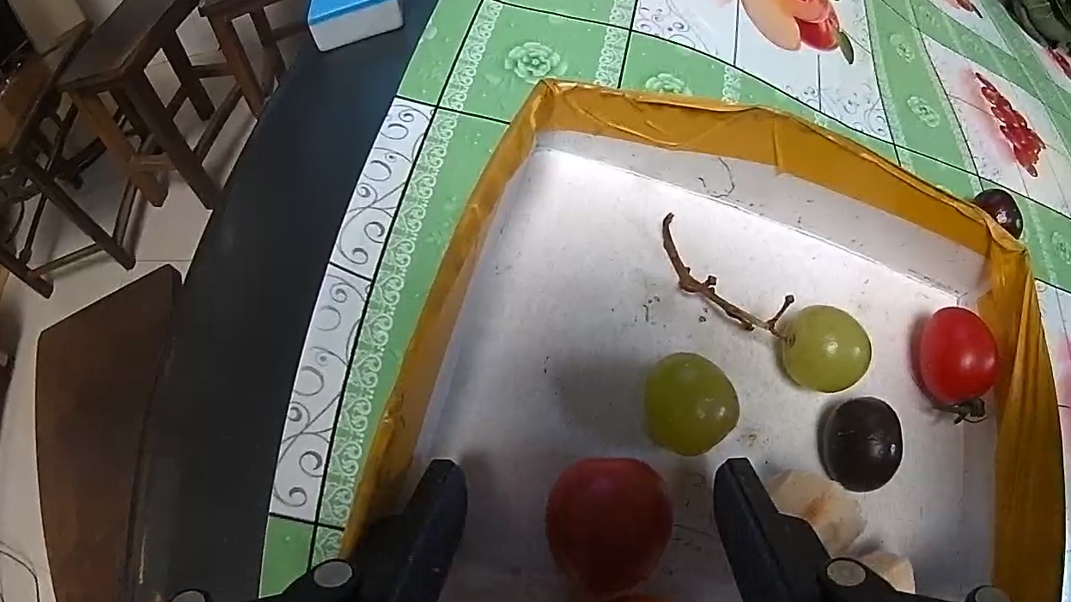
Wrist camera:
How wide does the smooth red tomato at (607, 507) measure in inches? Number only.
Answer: 1.1
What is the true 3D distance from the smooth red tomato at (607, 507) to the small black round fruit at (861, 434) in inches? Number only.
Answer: 3.0
